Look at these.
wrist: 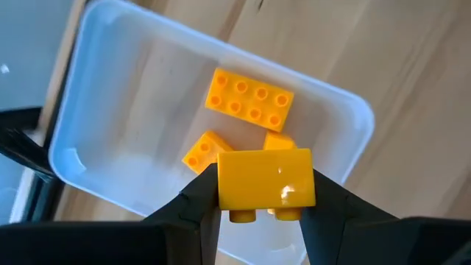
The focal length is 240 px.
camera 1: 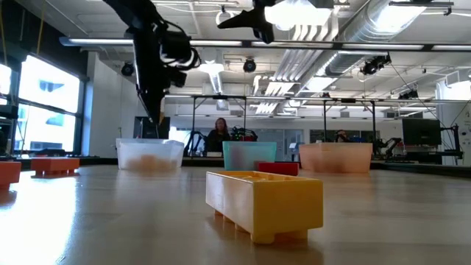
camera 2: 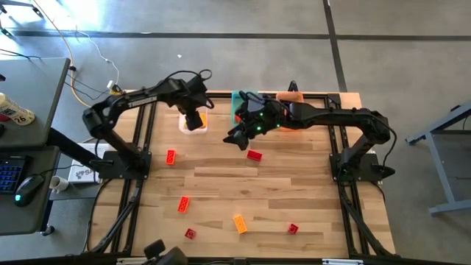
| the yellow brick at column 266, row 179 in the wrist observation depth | 79 mm |
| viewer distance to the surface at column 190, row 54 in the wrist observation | 205 mm |
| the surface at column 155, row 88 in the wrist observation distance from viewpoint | 213 mm |
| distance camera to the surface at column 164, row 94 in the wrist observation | 213 mm |
